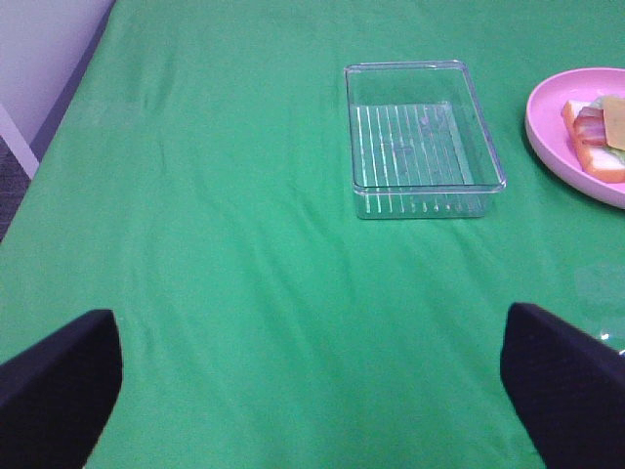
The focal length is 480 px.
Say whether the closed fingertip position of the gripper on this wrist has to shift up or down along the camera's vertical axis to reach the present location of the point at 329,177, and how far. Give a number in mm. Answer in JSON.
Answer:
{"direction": "up", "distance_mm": 69}

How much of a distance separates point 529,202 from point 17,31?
1.990 ft

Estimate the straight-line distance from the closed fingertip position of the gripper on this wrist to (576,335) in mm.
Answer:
59

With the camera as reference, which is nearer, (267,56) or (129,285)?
(129,285)

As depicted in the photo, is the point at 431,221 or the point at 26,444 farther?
the point at 431,221

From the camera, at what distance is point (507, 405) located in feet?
1.14

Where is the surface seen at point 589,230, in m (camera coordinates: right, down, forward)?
(0.256, 0.016, 0.447)

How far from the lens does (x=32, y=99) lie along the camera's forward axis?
605mm

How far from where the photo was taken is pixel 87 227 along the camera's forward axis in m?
0.46

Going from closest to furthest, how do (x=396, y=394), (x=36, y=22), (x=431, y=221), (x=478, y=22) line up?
(x=396, y=394)
(x=431, y=221)
(x=36, y=22)
(x=478, y=22)

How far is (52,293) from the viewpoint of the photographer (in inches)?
16.34

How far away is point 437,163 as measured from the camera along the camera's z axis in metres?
0.51

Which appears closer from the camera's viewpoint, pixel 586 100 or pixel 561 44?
pixel 586 100

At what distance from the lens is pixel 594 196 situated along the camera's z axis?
0.46 metres

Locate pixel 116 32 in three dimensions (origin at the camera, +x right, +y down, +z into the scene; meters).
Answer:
(-0.273, -0.254, 0.685)

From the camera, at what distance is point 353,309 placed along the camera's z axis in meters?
0.40

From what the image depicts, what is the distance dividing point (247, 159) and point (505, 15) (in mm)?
448

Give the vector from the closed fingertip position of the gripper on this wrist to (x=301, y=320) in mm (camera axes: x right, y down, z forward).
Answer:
(-8, 56, 272)

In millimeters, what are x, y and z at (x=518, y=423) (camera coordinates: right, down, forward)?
(145, 147, 340)

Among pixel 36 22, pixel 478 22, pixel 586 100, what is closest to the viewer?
pixel 586 100

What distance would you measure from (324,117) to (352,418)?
33.3cm

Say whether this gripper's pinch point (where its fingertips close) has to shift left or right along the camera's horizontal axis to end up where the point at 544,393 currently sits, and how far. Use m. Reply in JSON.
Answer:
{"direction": "right", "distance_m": 0.050}

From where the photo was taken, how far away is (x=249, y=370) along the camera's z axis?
1.207 ft

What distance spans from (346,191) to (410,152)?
0.294ft

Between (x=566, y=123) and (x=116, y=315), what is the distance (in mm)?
491

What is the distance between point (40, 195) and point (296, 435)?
347 millimetres

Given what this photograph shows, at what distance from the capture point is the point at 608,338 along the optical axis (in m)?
0.38
